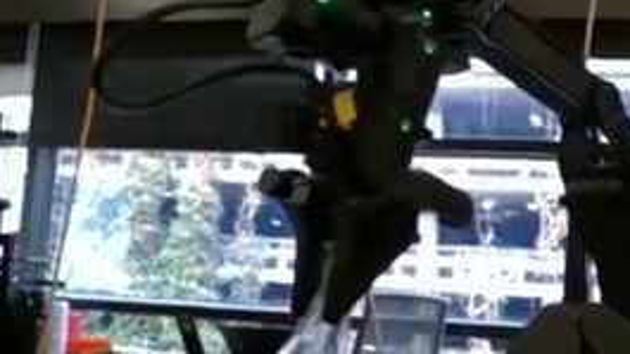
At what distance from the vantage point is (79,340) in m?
2.662

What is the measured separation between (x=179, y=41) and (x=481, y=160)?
1490 millimetres

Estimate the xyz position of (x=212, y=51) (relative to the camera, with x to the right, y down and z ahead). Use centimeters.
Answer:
(-44.0, -57.0, 371.3)

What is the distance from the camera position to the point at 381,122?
50.8 centimetres

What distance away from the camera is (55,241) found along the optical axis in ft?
12.637

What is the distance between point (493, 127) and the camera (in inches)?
131.59

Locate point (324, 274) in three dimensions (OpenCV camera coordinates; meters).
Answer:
(0.008, 0.065, 0.520)

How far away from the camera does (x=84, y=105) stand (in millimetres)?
3889

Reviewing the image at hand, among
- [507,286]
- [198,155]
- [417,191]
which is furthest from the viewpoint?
[198,155]

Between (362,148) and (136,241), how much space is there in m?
3.382

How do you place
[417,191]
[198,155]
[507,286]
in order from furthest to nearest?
[198,155]
[507,286]
[417,191]

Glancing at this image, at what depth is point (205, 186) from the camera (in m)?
3.691

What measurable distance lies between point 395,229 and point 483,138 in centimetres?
294.5

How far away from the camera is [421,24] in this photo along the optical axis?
53.6 centimetres

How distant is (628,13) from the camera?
3080 millimetres

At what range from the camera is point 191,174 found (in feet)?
12.196

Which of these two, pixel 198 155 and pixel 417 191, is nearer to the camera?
pixel 417 191

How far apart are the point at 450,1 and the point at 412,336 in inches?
114.98

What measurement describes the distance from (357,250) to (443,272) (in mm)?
2943

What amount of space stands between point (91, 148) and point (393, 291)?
1.565m

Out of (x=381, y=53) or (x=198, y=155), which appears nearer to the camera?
(x=381, y=53)

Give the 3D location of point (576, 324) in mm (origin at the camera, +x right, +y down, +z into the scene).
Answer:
(32, 18, 91)

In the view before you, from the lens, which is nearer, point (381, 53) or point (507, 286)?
point (381, 53)
